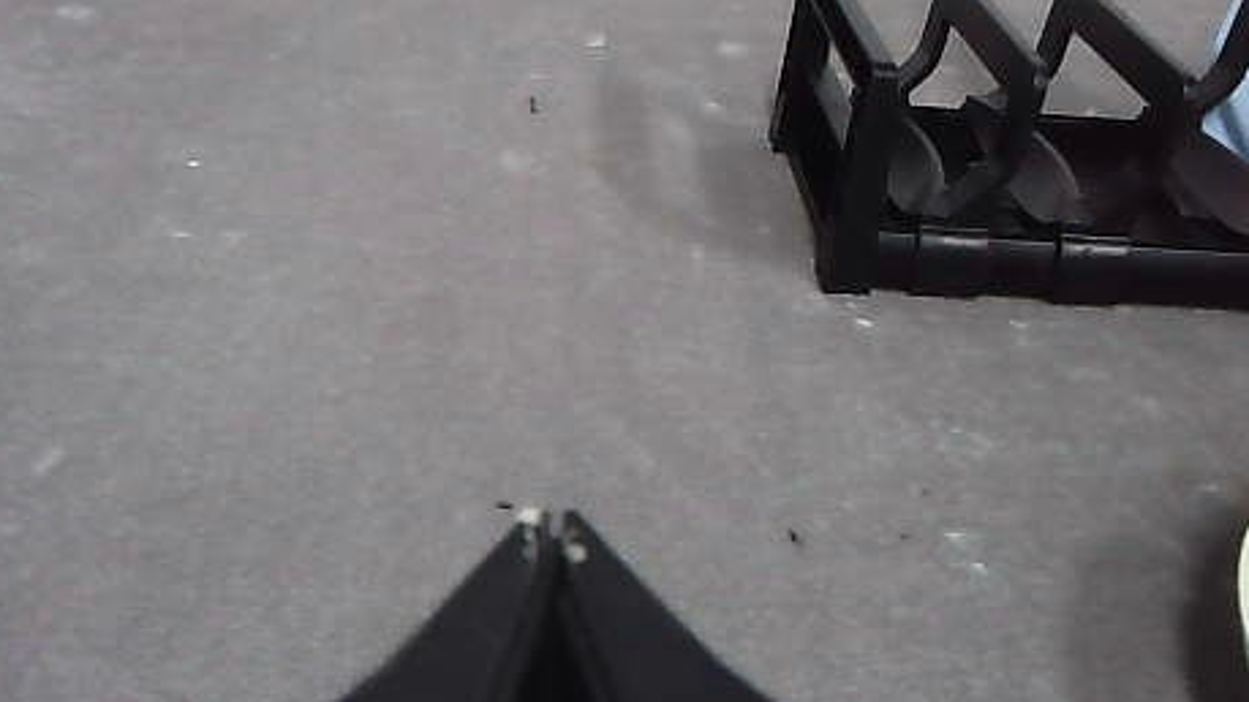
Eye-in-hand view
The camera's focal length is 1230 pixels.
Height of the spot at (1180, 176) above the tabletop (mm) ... 17
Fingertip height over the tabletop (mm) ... 117
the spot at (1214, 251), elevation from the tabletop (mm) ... 20
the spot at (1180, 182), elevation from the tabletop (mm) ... 16
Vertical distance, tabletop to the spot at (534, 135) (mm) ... 0
